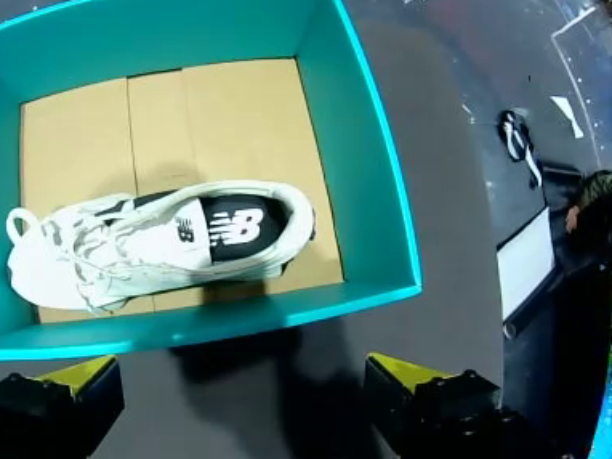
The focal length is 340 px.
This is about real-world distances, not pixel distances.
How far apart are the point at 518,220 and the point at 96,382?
1900mm

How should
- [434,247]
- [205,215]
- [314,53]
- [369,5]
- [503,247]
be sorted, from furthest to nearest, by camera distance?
[369,5], [503,247], [434,247], [314,53], [205,215]

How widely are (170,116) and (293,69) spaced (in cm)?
16.6

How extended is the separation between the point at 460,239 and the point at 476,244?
3.6 cm

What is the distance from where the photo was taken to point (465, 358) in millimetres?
435

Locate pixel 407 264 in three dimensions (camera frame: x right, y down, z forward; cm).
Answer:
(8.2, 2.7, 26.3)

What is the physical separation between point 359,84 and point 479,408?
271mm

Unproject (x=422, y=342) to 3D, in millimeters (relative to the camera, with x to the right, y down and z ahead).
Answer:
(158, 145, 413)

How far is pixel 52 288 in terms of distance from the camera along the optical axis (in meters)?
0.230

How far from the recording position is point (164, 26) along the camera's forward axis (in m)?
0.276

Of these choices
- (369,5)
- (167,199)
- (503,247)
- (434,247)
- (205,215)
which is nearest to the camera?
(167,199)

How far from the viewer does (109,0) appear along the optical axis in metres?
0.215

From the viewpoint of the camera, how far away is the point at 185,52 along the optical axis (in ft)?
1.076

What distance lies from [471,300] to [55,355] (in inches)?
19.54

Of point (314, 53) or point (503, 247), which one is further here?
point (503, 247)

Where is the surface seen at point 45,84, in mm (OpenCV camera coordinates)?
(-288, -174, 279)

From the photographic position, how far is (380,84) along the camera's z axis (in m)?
0.446

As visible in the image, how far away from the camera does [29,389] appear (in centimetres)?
5.3

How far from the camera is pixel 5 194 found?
248 millimetres

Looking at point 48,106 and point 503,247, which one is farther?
point 503,247

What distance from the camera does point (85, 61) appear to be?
278mm

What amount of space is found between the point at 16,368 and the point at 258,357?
0.288 meters

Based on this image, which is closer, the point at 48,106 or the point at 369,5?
the point at 48,106
